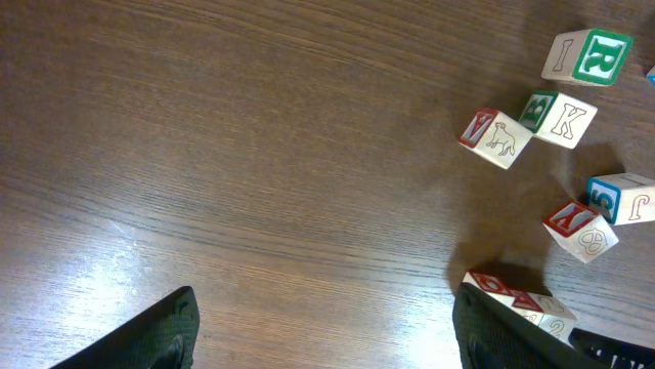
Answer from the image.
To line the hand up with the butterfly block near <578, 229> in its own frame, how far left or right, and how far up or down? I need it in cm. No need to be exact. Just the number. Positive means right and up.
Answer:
[19, -7]
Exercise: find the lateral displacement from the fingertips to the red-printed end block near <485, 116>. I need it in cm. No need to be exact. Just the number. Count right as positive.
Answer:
11
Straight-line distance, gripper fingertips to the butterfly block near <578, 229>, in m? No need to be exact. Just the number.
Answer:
0.24
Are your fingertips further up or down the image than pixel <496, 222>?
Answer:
down
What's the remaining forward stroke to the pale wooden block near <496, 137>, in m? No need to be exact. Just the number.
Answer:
0.14
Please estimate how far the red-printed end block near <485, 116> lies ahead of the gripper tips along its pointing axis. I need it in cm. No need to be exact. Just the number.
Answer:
16
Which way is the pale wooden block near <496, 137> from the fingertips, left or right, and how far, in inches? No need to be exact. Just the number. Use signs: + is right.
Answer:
4
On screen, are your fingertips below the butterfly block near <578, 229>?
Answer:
yes
